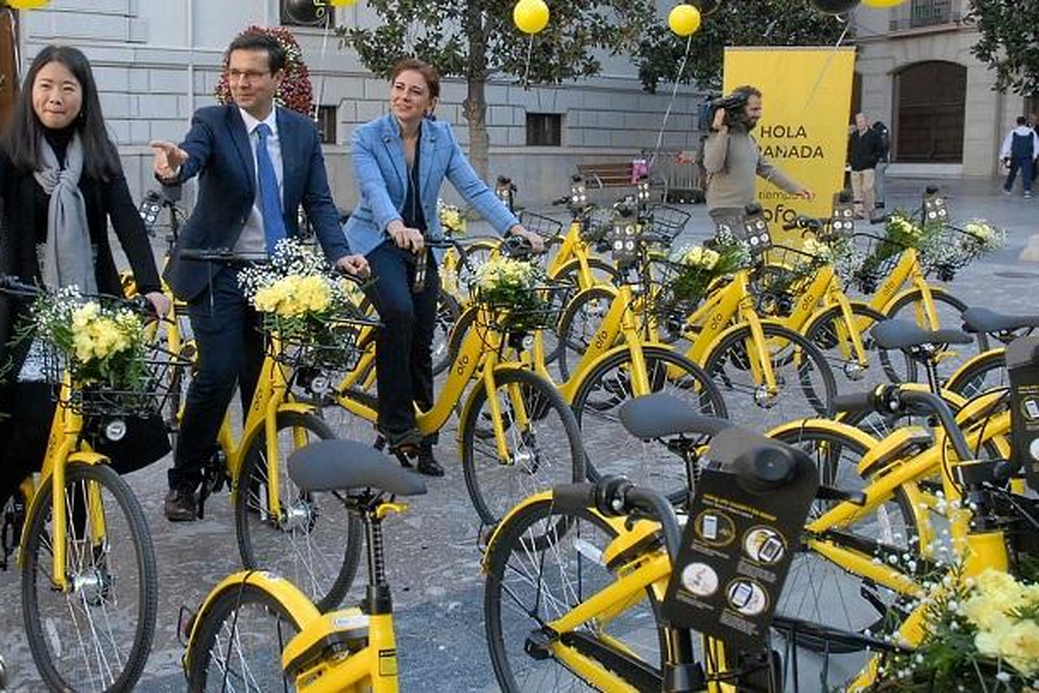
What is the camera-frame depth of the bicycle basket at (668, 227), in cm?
828.5
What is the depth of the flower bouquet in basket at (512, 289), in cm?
486.7
